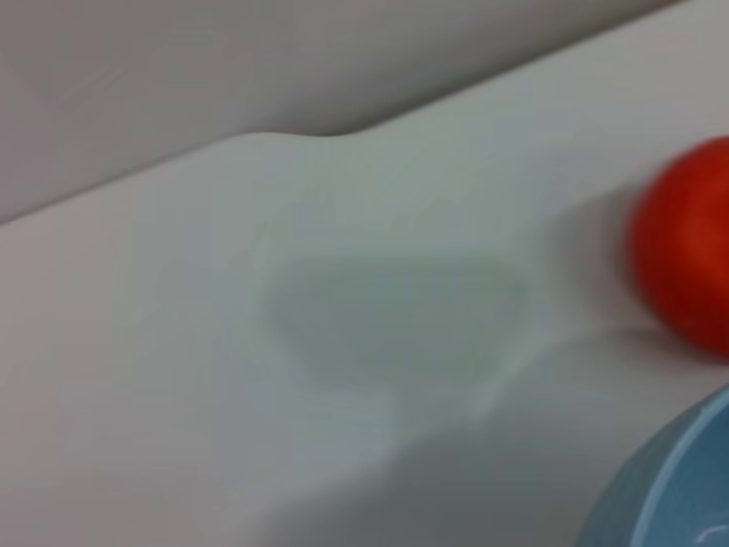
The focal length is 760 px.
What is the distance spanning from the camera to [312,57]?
0.332m

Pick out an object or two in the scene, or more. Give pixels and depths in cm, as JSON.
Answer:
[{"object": "red toy", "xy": [712, 260], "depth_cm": 26.0}]

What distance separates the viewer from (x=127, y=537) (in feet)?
0.910

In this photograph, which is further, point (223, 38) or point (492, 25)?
point (492, 25)

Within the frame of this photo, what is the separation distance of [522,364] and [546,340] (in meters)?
0.014

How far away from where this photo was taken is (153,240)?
12.94 inches

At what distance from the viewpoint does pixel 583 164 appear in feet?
1.088

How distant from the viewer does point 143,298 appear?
1.042ft

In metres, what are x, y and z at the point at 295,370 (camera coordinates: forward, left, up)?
(0.300, 0.027, -0.038)

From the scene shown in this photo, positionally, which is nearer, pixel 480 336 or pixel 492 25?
pixel 480 336

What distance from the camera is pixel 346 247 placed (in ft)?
1.056

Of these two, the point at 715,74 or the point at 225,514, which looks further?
the point at 715,74

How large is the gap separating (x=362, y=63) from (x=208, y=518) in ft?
0.671

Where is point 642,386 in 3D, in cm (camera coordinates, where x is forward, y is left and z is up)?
(29.0, -10.5, -4.3)

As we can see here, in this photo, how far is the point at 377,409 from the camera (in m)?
0.292

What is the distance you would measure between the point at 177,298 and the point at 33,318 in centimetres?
5.9

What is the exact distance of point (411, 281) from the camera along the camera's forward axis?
313mm

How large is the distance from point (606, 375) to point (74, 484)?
20.4cm
